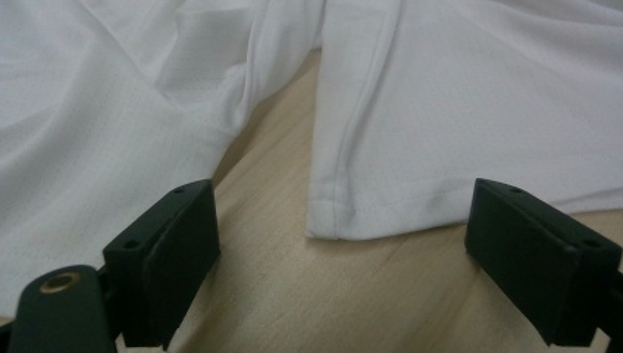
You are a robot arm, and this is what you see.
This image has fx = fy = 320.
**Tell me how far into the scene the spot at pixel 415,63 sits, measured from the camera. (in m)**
Somewhere near 0.141 m.

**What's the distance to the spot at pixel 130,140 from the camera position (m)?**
0.118 m or so.

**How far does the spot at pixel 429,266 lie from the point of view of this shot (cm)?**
Close to 10.0 cm.

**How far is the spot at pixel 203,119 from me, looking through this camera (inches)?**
Roughly 4.8 in.

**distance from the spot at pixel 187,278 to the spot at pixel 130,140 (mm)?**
I'd say 70 mm.

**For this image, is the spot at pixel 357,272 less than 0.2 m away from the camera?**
yes

